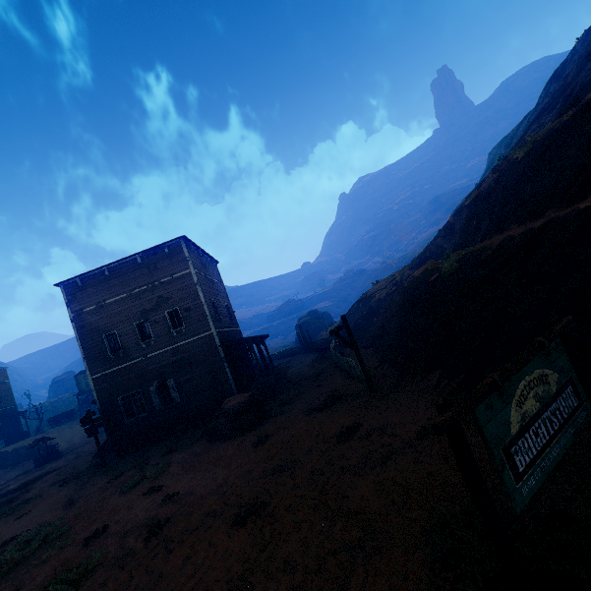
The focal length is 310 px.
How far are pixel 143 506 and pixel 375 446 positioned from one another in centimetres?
740

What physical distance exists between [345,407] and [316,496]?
457cm

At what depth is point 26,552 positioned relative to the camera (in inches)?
377

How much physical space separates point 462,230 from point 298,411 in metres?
14.0

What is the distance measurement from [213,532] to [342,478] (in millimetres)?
3032

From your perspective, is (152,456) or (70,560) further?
(152,456)

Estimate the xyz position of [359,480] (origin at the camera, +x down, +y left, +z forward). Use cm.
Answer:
(396, -135, 676)

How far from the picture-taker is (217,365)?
61.0 ft

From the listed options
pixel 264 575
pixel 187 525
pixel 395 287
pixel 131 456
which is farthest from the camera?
pixel 395 287

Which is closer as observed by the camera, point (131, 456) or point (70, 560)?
point (70, 560)

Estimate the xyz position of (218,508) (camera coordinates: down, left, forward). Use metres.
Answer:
(5.23, 1.89, 7.66)

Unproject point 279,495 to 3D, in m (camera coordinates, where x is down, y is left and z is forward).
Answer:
(4.64, 0.38, 7.29)

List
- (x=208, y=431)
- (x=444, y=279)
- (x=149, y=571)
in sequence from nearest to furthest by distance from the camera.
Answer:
(x=149, y=571)
(x=444, y=279)
(x=208, y=431)

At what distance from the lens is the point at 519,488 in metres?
3.44

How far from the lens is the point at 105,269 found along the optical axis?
19.0 meters

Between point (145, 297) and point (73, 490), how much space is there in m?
10.2

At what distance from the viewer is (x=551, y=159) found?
35.5 ft

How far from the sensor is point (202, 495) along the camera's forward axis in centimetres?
888

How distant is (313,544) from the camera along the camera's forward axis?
17.6ft

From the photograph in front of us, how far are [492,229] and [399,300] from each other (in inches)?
194

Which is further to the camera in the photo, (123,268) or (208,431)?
(123,268)

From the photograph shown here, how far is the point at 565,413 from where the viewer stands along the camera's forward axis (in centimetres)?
422

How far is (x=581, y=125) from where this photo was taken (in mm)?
10208
